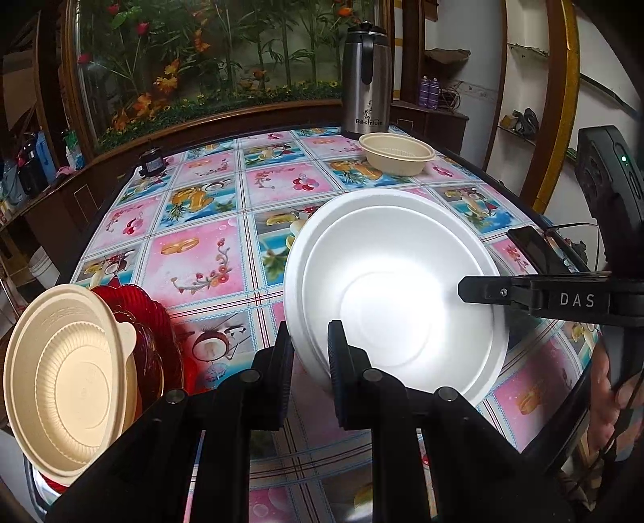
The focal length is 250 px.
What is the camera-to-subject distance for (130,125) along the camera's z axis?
922 millimetres

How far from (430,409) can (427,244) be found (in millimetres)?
137

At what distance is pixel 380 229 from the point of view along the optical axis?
0.571 feet

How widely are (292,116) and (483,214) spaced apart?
116.4 centimetres

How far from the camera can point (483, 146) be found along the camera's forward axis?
1220 millimetres

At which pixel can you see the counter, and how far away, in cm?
(209,250), 27.6 cm

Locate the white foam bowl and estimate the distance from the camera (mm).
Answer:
(396, 298), 176 mm

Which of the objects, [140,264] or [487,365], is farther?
[140,264]

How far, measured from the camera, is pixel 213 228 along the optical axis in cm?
30.5

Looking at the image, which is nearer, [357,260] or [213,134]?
[357,260]

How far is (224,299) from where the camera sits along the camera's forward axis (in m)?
0.23

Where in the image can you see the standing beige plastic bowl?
[66,378]

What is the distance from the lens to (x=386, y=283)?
0.590ft

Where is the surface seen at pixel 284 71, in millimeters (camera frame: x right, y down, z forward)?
(-138, -1061, 1061)

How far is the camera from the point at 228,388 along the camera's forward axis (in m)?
0.07

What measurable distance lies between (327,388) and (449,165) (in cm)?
54.5

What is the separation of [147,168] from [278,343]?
0.58 m

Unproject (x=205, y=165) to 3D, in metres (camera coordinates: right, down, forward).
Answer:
(-0.228, -0.214, 0.479)

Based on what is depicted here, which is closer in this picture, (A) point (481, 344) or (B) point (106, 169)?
(A) point (481, 344)

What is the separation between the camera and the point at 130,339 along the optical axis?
0.11 m
